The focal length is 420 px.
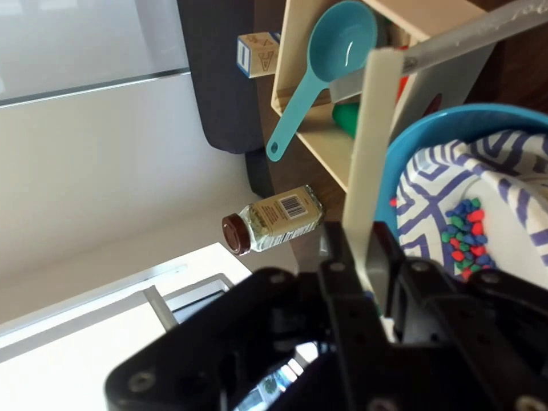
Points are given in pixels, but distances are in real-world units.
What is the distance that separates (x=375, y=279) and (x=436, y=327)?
0.186ft

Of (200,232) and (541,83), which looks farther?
(200,232)

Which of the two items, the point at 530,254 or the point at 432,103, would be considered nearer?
the point at 530,254

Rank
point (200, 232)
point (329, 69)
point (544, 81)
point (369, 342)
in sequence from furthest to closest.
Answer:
1. point (200, 232)
2. point (329, 69)
3. point (544, 81)
4. point (369, 342)

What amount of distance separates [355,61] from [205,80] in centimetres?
123.2

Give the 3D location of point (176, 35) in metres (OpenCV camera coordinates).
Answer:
(-0.337, -0.592, 1.460)

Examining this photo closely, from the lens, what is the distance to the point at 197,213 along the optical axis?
6.065 ft

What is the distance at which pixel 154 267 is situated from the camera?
1.661 meters

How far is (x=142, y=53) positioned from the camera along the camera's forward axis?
56.42 inches

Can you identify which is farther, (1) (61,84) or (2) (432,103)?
(1) (61,84)

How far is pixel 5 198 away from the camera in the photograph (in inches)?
56.65

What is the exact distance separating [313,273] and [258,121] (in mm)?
1337

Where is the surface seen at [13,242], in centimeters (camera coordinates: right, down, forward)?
(-94.1, 13.4, 152.7)

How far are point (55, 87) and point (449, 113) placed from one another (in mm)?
1423

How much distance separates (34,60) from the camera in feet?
4.211

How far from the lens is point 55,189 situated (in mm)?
1500

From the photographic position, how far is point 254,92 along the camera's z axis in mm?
1367

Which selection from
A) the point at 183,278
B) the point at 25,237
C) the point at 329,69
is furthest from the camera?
the point at 183,278

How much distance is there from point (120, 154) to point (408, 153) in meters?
1.456

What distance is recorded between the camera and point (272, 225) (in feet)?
1.402

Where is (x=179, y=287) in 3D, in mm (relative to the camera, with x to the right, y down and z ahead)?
(-390, 342, 1735)

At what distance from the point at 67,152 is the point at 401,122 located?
1.447 m

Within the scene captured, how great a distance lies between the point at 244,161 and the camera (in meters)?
1.819
